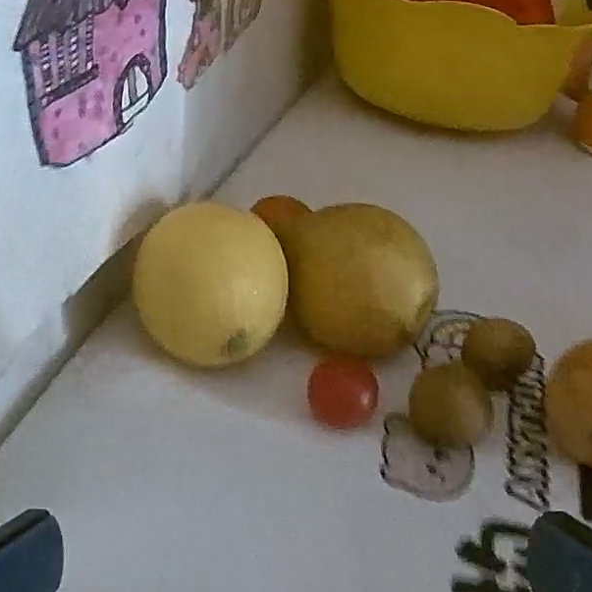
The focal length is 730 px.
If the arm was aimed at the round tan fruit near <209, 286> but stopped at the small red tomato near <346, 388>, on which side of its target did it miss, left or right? Right.
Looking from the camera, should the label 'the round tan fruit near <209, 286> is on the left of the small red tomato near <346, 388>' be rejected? No.
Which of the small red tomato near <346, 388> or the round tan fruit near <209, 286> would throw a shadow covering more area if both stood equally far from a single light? The round tan fruit.
